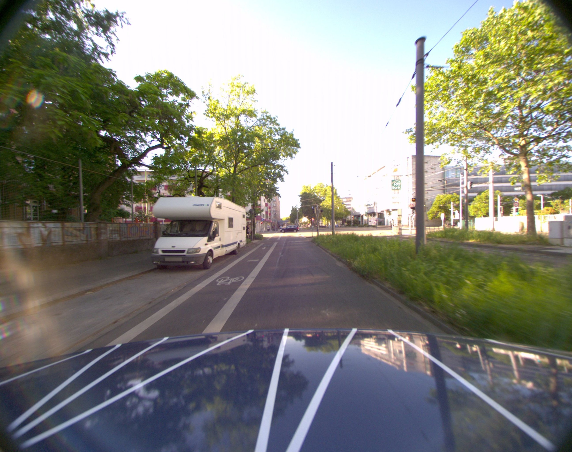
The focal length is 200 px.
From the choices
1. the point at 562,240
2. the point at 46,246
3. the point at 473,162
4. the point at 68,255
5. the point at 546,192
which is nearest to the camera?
the point at 46,246

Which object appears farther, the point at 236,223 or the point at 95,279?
the point at 236,223

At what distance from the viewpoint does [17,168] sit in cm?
736

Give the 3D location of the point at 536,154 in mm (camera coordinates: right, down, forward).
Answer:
(15391, -4518, 12397)

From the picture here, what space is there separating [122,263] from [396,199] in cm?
8296

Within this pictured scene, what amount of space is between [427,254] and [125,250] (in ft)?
44.4

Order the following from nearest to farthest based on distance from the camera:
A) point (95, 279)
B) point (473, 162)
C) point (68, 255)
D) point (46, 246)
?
1. point (95, 279)
2. point (46, 246)
3. point (68, 255)
4. point (473, 162)

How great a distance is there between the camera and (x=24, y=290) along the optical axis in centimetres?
536

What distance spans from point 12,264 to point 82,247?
2258mm

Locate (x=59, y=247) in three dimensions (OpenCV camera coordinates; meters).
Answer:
(-8.75, 0.72, 7.72)

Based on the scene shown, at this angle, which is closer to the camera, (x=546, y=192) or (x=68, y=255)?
(x=68, y=255)

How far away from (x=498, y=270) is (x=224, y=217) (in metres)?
8.78

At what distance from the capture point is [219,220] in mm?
8351

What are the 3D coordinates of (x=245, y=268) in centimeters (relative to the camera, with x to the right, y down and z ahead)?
(-168, 163, 807)

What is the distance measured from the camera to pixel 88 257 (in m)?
8.72

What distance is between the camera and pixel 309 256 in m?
10.7

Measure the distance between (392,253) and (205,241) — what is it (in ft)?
21.3

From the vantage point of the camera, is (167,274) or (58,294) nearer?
(58,294)

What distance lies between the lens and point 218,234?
28.9 ft

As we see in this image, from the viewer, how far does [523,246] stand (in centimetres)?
1082

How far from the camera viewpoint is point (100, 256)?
9240mm

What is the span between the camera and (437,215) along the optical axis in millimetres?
67892

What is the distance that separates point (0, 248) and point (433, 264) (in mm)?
12833
